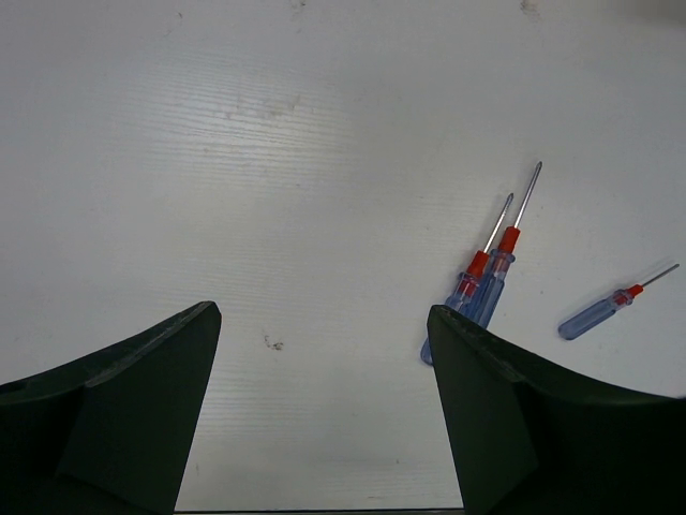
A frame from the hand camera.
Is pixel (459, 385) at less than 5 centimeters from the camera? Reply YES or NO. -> NO
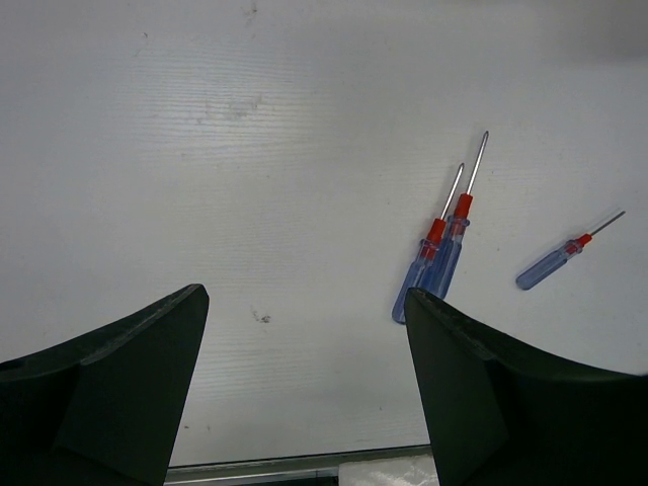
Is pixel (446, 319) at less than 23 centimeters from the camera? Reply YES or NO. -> YES
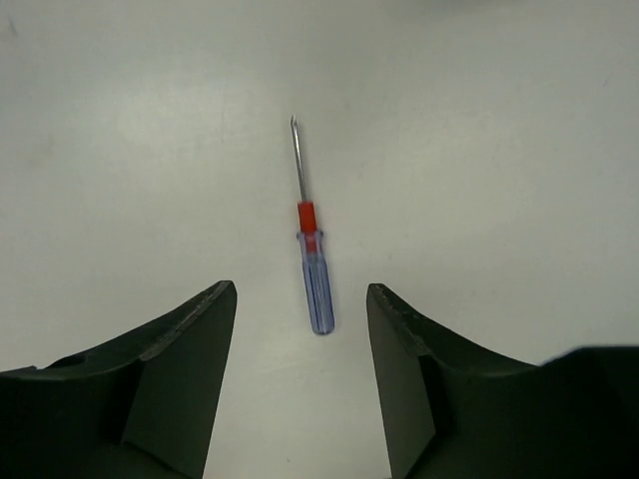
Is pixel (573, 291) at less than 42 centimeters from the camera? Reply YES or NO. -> YES
